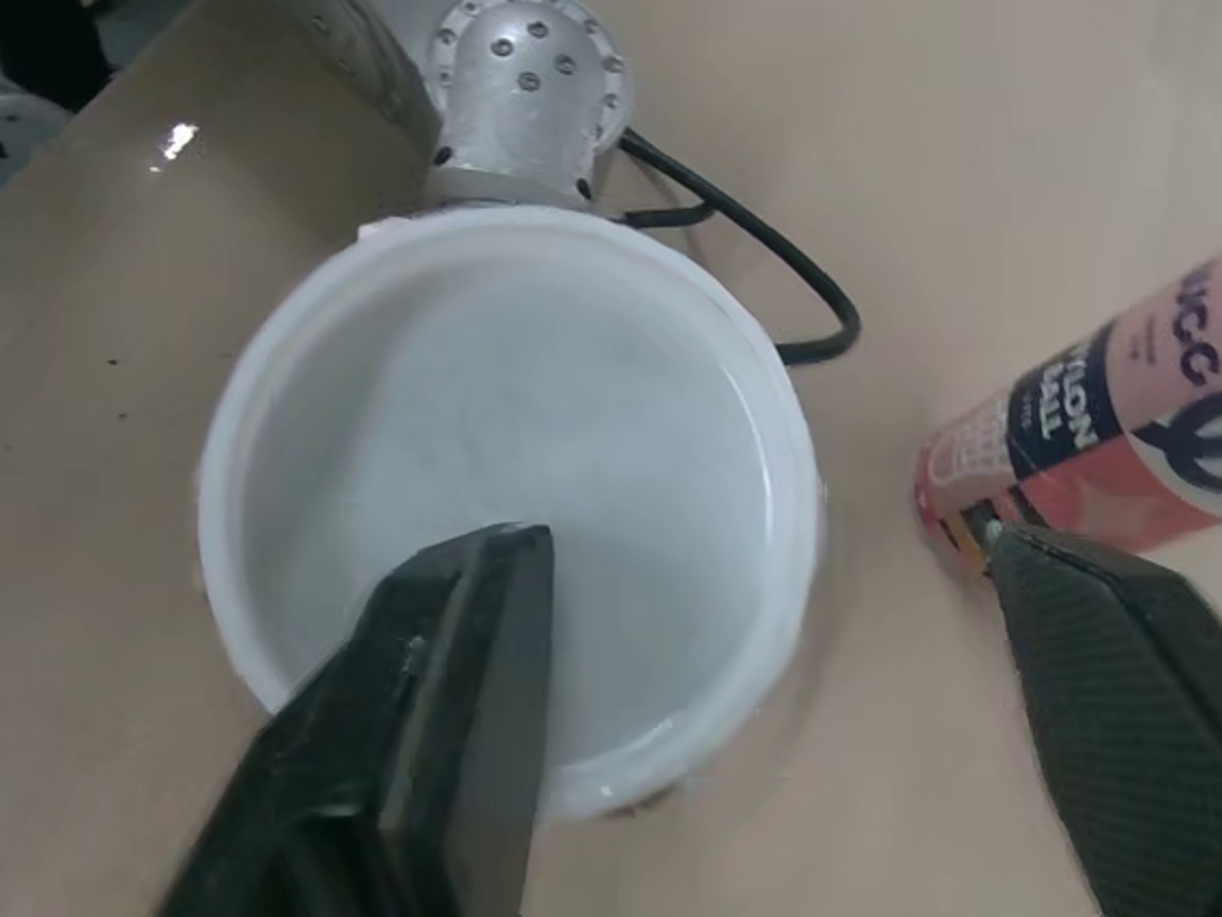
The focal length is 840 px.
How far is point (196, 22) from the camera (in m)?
0.257
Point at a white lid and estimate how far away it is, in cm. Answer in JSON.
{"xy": [505, 501], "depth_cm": 10.4}
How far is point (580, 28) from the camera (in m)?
0.225
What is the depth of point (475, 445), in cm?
10.3
